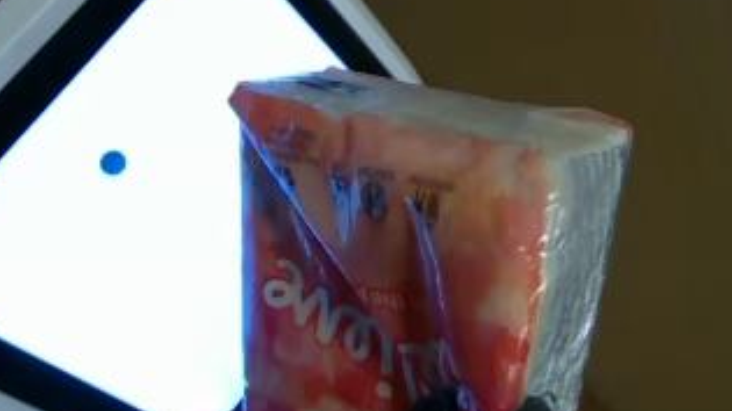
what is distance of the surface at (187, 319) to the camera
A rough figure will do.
The distance between the lens and the surface at (187, 319) is 144 millimeters.
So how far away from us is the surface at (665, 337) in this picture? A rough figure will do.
From the lens, the surface at (665, 337) is about 322 millimeters away.
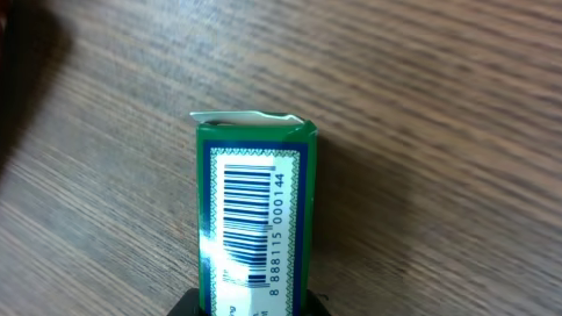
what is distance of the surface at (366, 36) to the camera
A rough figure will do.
The distance between the lens and the surface at (366, 36) is 101 millimeters.
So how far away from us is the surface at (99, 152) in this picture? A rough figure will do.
From the lens, the surface at (99, 152) is about 131 millimeters away.
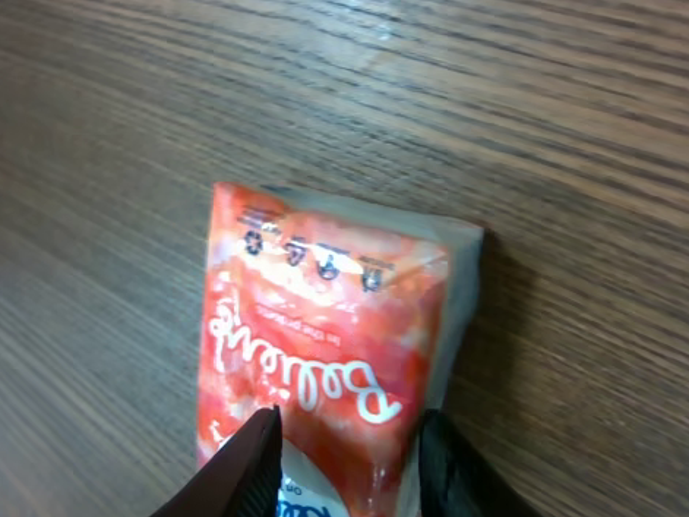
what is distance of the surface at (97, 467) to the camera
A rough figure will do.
The distance between the lens and the surface at (97, 467) is 188 millimeters.
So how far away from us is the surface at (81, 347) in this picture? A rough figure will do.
From the lens, the surface at (81, 347) is about 177 millimeters away.
